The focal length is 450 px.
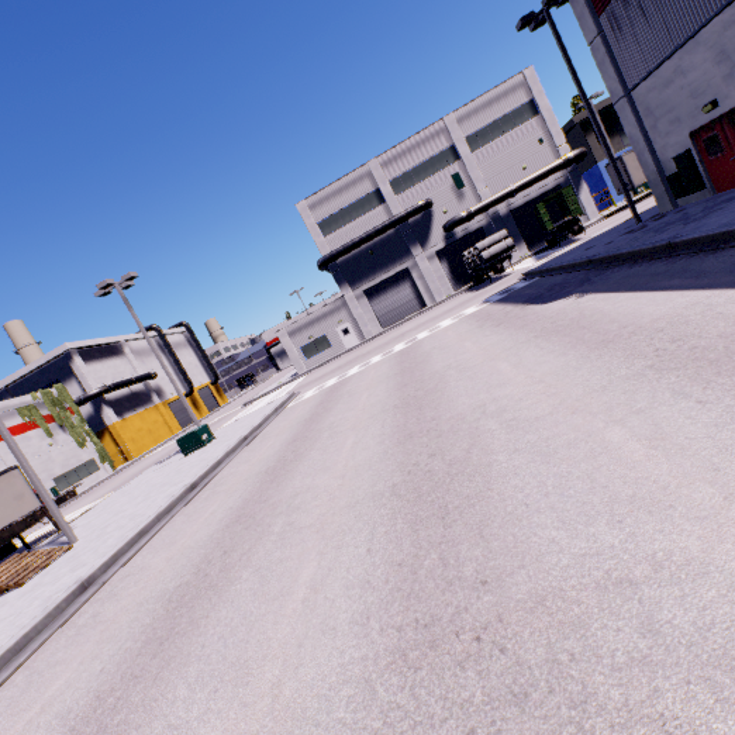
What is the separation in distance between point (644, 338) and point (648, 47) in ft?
49.6

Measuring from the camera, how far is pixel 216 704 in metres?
3.79

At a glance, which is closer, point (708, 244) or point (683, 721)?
point (683, 721)

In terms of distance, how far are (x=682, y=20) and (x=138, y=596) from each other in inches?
832

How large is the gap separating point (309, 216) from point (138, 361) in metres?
37.0

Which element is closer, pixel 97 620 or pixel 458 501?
pixel 458 501

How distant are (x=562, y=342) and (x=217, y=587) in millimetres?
7558

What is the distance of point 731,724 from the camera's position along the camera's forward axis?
1.98 m

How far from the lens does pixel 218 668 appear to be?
4.29 metres

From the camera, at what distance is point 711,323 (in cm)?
631

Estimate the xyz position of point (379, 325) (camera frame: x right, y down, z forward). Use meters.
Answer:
(1.19, -4.22, 46.04)

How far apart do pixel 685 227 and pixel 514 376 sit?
29.1 ft

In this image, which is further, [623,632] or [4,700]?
[4,700]

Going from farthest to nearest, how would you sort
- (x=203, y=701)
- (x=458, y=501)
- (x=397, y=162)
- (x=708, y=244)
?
(x=397, y=162) → (x=708, y=244) → (x=458, y=501) → (x=203, y=701)

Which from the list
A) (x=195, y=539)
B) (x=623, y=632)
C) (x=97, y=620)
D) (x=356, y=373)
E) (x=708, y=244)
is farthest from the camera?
(x=356, y=373)

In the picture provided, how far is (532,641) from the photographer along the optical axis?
2.87 m

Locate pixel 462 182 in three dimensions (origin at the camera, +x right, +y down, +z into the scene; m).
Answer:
(9.02, -17.61, 43.35)

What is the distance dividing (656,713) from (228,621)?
4.33 meters

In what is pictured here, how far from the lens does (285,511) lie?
25.4ft

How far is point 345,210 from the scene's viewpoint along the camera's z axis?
44.7 metres

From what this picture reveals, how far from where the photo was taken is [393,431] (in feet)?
30.0

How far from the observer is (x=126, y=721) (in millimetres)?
4206

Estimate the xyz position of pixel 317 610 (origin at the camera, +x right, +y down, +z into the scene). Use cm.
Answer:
(-50, 240, 440)
